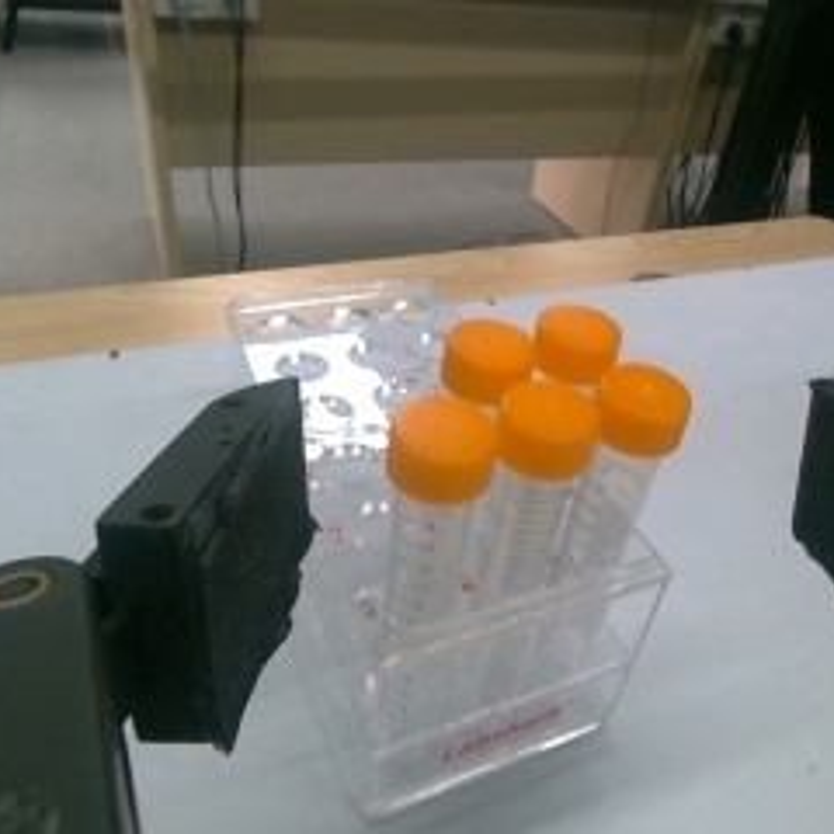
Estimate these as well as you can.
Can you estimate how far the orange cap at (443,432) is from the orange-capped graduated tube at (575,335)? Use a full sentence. Taking depth into account, the orange-capped graduated tube at (575,335) and the orange cap at (443,432) are 50 mm apart.
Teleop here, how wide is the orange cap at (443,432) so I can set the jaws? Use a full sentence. The width across the orange cap at (443,432) works out to 19 mm.
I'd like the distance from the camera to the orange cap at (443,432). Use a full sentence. The orange cap at (443,432) appears at a camera distance of 142 mm.
